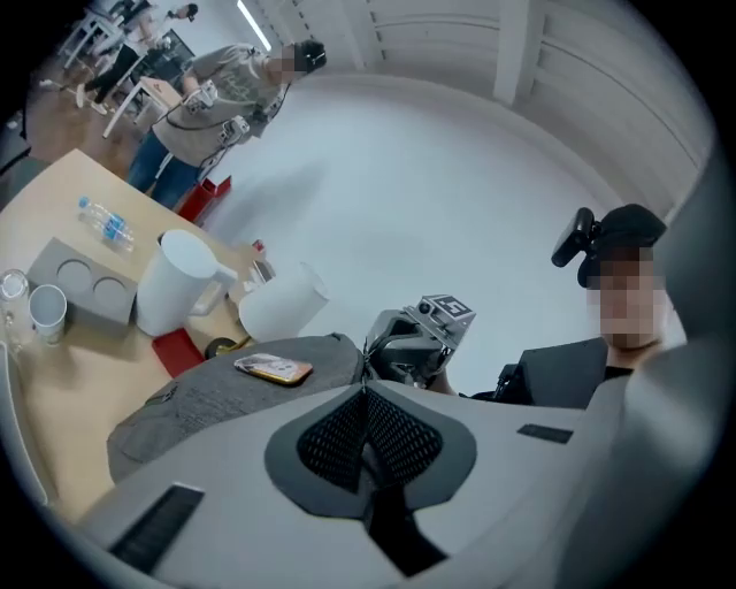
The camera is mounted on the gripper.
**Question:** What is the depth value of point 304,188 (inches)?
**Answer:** 40.3

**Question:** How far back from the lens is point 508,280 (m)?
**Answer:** 0.630

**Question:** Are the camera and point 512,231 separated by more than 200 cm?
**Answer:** No

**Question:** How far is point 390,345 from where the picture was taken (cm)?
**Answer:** 17.8

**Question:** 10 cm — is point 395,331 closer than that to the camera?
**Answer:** No

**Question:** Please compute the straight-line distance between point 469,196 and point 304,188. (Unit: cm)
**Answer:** 100.0

